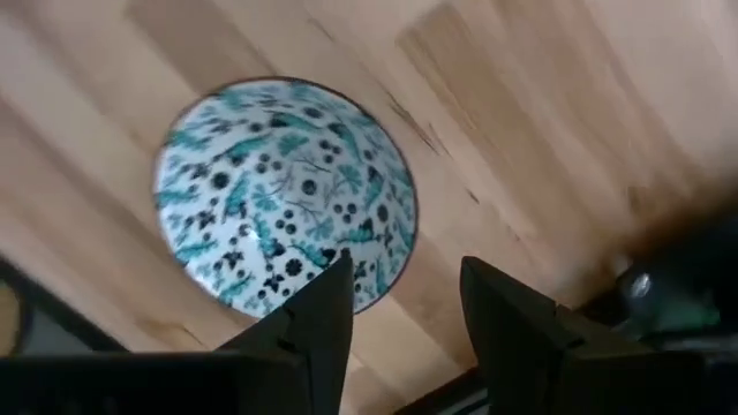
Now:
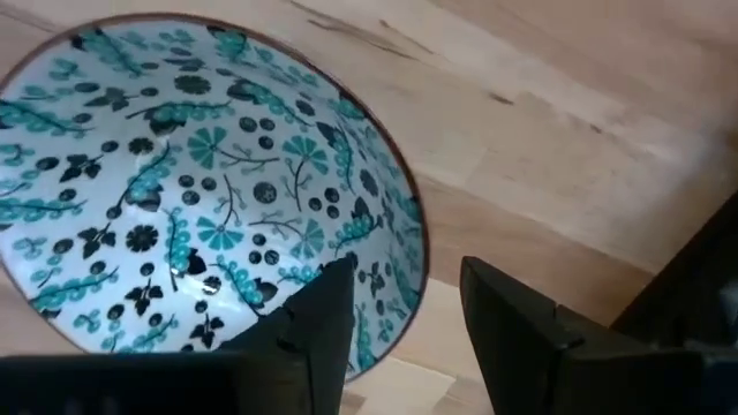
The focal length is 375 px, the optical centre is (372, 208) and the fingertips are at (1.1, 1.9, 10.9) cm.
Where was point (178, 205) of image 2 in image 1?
[250, 169]
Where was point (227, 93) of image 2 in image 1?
[327, 125]
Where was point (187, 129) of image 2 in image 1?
[284, 127]
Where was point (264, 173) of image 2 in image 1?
[316, 175]
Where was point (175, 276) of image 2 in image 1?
[227, 214]
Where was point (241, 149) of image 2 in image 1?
[311, 155]
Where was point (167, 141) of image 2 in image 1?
[271, 130]
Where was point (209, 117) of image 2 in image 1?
[304, 129]
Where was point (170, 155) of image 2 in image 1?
[266, 138]
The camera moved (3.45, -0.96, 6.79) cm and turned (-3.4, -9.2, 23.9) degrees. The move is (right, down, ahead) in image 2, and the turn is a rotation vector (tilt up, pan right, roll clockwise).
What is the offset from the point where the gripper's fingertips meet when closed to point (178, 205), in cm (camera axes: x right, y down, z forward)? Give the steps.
Match in image 1: (250, 169)
Lens distortion: small
Without the rotation = (250, 169) rotated by (3.4, 9.2, -23.9) degrees = (302, 188)
Parallax in x = 302 - 178 = 124 px
Pixels from centre = 302 - 372 = -70 px
Depth = (focal length * move right - pixels from centre * move ahead) / parallax = (375 * 3.45 - (-70) * 6.79) / 124 = (1293.75 - (-475.3)) / 124 = 1769.05 / 124 = 14.3 cm
Right of the camera = (x - centre x) * depth / focal length = (178 - 372) * 14.3 / 375 = -7.4 cm
Down from the camera = (y - centre y) * depth / focal length = (205 - 208) * 14.3 / 375 = -0.1 cm
Offset = (right, down, depth) - fingertips = (-7.4, -0.1, 14.3) - (1.1, 1.9, 10.9) = (-8.5, -2.0, 3.4) cm
Would the fingertips close on that exact spot? no
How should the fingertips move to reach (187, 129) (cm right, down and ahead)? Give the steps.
Match in image 1: (284, 127)
Lens distortion: small
Without the rotation = (284, 127) rotated by (3.4, 9.2, -23.9) degrees = (314, 137)
Parallax in x = 314 - 187 = 127 px
Pixels from centre = 314 - 372 = -58 px
Depth = (focal length * move right - pixels from centre * move ahead) / parallax = (375 * 3.45 - (-58) * 6.79) / 127 = (1293.75 - (-393.82)) / 127 = 1687.57 / 127 = 13.3 cm
Right of the camera = (x - centre x) * depth / focal length = (187 - 372) * 13.3 / 375 = -6.6 cm
Down from the camera = (y - centre y) * depth / focal length = (129 - 208) * 13.3 / 375 = -2.8 cm
Offset = (right, down, depth) - fingertips = (-6.6, -2.8, 13.3) - (1.1, 1.9, 10.9) = (-7.7, -4.7, 2.4) cm
Would the fingertips close on that exact spot? no
